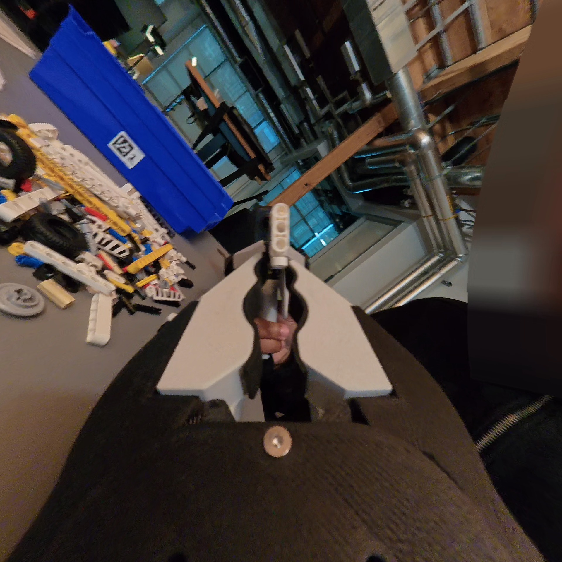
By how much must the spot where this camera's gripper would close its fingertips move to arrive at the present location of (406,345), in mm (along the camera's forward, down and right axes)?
(172, 103, 172)

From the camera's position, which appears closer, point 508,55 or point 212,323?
point 212,323

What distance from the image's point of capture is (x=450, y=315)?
331mm

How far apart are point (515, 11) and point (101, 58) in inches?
125.79

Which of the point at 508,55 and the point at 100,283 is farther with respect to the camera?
the point at 508,55

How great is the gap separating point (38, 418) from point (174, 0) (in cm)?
720.7

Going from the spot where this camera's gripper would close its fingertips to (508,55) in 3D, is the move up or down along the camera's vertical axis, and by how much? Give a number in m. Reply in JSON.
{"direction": "up", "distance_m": 1.669}

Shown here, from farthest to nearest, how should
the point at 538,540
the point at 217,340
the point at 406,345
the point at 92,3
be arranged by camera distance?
1. the point at 92,3
2. the point at 406,345
3. the point at 538,540
4. the point at 217,340

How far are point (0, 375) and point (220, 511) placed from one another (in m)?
0.109

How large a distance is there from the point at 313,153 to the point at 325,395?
192.37 inches

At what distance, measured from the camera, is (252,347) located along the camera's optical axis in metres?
0.076

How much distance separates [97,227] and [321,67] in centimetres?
472.6

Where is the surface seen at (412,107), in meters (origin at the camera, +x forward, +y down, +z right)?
(2.308, -1.697, 1.285)

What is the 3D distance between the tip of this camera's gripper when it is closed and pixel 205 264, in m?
0.286

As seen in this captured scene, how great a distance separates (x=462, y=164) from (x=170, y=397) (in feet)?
12.066

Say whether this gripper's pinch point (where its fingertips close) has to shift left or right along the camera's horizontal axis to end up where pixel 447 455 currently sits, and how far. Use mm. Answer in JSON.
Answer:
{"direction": "right", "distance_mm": 36}

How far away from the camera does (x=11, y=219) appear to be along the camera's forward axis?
0.128m

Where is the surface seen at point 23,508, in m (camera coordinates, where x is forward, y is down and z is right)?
(0.074, 0.072, -0.081)

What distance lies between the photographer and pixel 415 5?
2.318m

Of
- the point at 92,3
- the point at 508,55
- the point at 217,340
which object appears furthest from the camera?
the point at 508,55

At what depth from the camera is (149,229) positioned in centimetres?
28.4

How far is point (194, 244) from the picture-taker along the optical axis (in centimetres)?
42.8

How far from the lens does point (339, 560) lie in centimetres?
3.7

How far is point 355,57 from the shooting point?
2.350m

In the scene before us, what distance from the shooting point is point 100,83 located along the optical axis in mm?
314

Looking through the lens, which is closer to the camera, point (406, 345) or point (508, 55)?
point (406, 345)

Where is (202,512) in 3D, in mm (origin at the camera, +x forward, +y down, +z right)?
(41, 40, -14)
